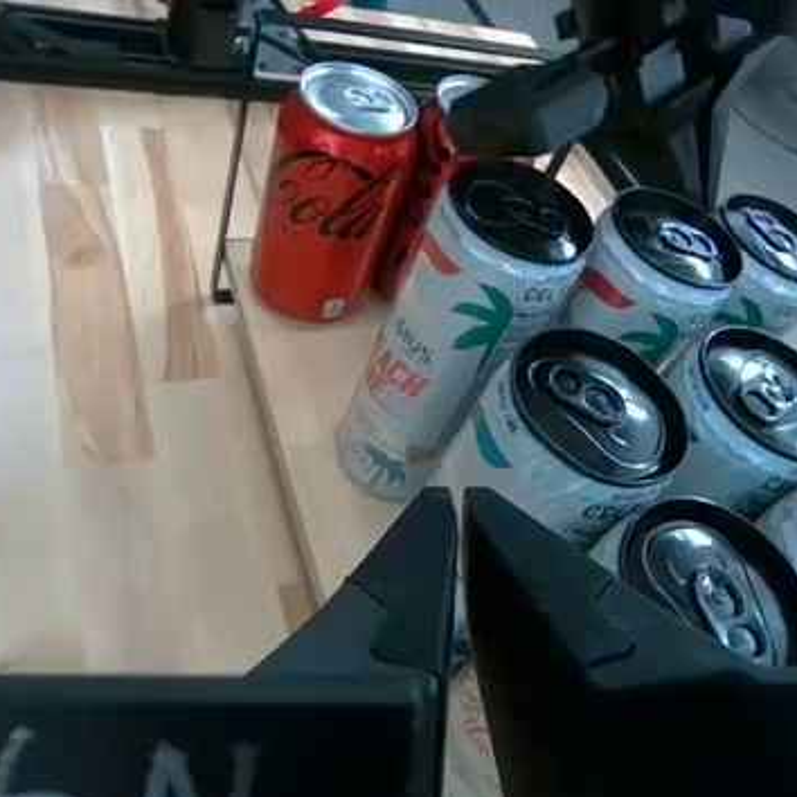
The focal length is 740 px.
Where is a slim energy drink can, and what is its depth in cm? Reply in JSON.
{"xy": [507, 233], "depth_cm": 24.8}
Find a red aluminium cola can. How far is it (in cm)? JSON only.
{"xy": [343, 156], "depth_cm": 31.2}
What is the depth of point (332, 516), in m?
0.339
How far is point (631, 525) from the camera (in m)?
0.181
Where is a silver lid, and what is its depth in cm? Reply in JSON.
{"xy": [363, 102], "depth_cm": 32.1}
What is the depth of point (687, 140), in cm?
29.7
